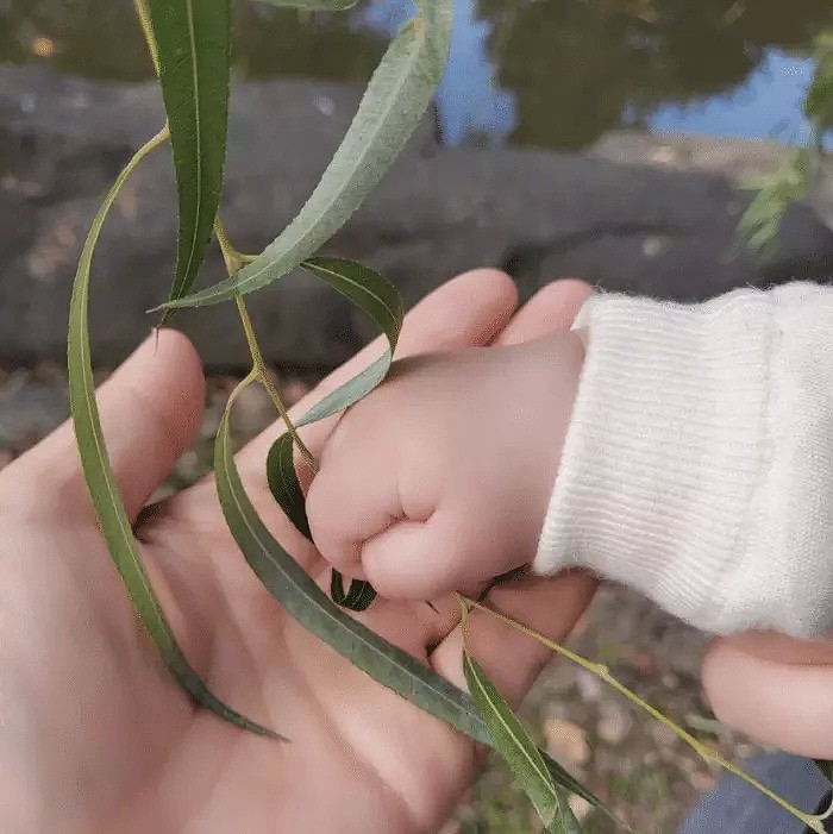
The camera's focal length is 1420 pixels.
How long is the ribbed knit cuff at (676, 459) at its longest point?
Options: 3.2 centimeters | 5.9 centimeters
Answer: 5.9 centimeters
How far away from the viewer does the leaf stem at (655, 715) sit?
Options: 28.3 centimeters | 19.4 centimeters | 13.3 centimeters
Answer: 28.3 centimeters
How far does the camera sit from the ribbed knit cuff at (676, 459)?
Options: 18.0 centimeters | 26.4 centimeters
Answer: 26.4 centimeters
